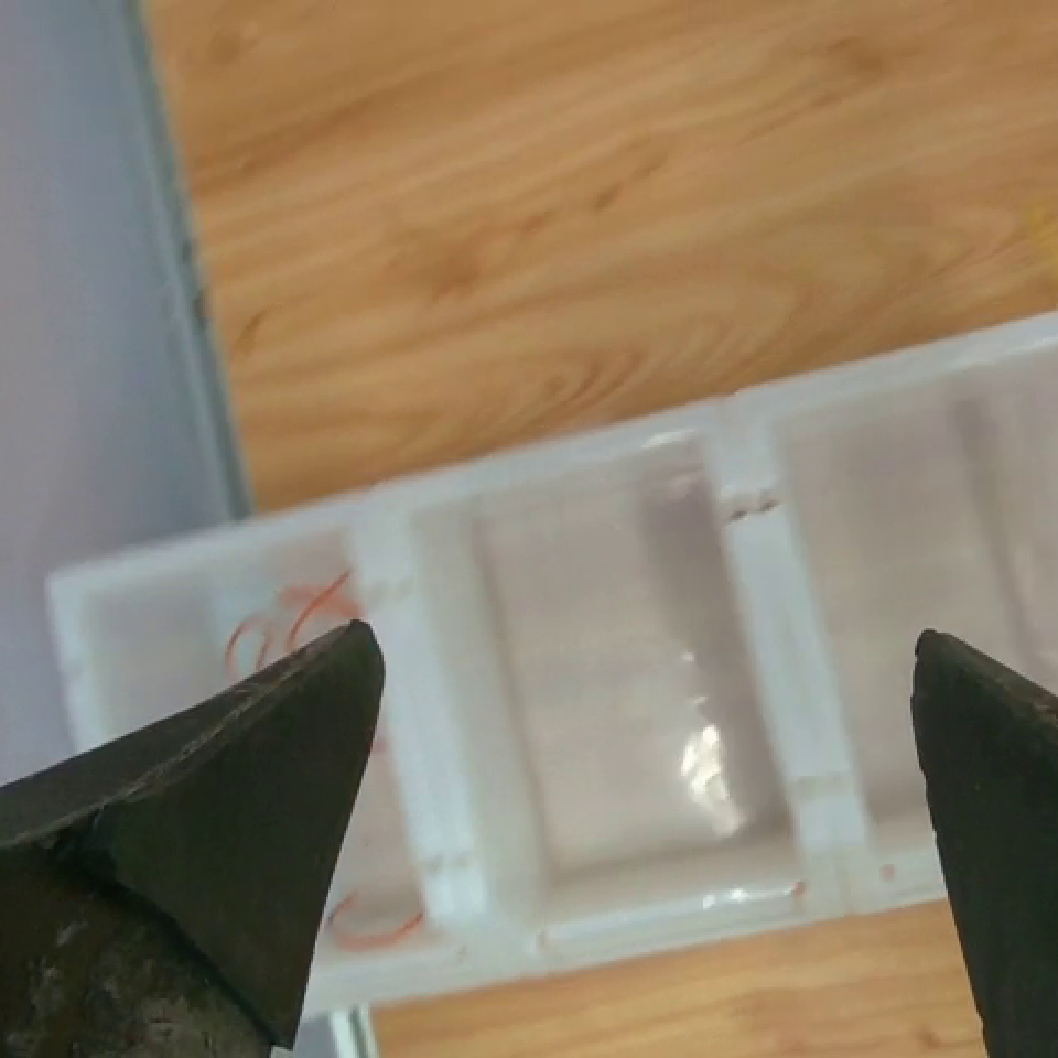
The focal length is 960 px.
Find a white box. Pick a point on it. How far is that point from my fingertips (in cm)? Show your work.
Where the fingertips would meet: at (640, 650), depth ≈ 14.9 cm
White box: at (933, 364), depth ≈ 29.0 cm
Ahead = object depth - fingertip depth = 29.0 - 14.9 = 14.1 cm
Right of the fingertips ≈ 8.8 cm
Down from the fingertips ≈ -7.0 cm
Distance = √(ahead² + right² + down²) = √(14.1² + 8.8² + (-7.0)²) = 18.0 cm
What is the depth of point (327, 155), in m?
0.40
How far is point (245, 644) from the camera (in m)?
0.39
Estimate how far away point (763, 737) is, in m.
0.37
